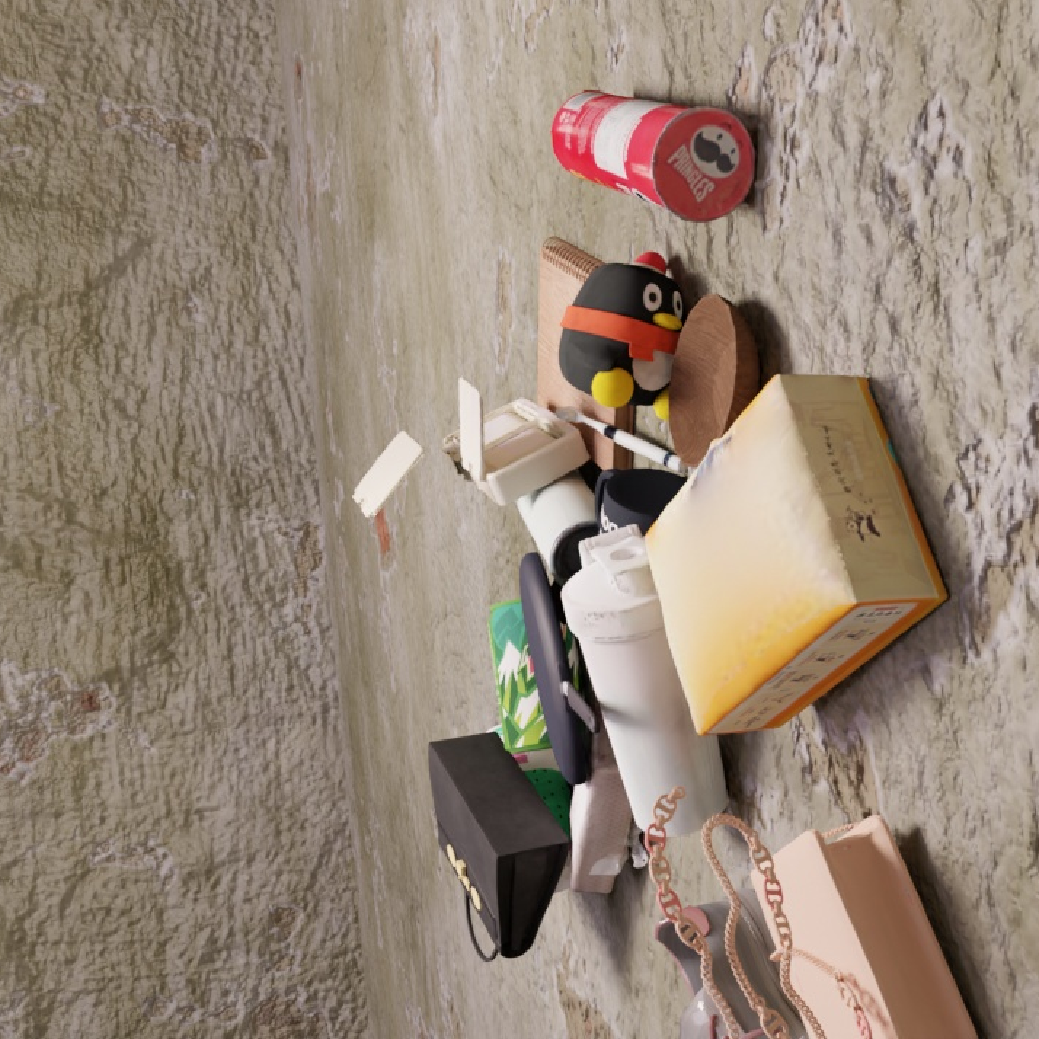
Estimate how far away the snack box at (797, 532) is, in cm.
79.0
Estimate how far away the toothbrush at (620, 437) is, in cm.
108.3
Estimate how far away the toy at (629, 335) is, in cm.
98.4
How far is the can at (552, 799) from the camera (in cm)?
136.1
